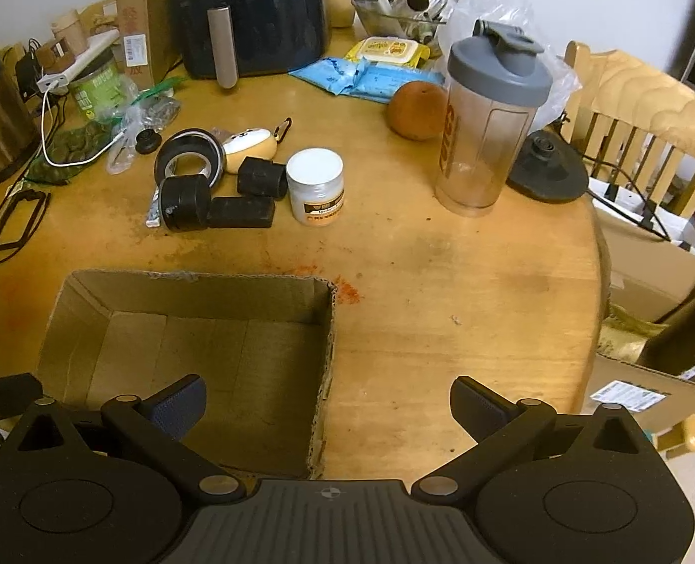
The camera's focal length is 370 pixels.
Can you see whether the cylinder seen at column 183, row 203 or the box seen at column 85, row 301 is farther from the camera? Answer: cylinder
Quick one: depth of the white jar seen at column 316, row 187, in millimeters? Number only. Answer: 331
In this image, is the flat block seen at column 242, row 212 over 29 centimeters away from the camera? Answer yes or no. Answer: Yes
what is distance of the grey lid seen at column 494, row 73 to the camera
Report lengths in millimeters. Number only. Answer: 239
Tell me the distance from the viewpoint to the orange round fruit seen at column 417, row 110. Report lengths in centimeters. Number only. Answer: 41.3
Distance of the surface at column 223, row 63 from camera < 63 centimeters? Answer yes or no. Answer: Yes
